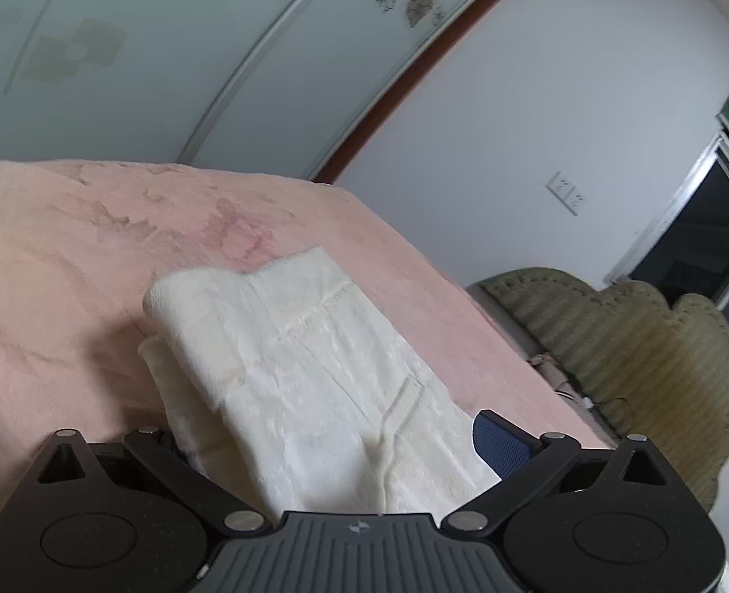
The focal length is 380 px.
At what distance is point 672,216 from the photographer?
49.14 inches

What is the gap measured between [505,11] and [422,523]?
1.844 meters

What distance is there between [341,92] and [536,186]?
0.801 meters

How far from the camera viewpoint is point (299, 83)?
929 mm

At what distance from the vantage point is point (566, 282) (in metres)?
1.354

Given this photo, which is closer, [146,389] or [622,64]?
[146,389]

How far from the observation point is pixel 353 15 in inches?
32.79

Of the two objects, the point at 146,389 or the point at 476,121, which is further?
the point at 476,121

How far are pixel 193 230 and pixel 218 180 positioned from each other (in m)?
0.106

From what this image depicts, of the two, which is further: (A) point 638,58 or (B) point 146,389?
(A) point 638,58

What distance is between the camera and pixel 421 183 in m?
1.467

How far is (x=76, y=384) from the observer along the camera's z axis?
101 mm

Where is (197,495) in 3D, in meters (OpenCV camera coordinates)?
(-0.035, 0.041, 0.068)

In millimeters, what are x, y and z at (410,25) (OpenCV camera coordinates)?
(157, -934, 1091)

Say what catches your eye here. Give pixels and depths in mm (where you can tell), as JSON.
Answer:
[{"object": "pink bed cover", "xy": [55, 285], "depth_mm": 115}, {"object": "olive padded headboard", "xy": [643, 346], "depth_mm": 1289}, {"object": "dark window", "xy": [695, 244]}]

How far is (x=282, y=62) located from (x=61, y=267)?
0.876 m

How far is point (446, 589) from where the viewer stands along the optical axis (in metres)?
0.047

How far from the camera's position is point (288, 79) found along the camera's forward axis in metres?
0.874
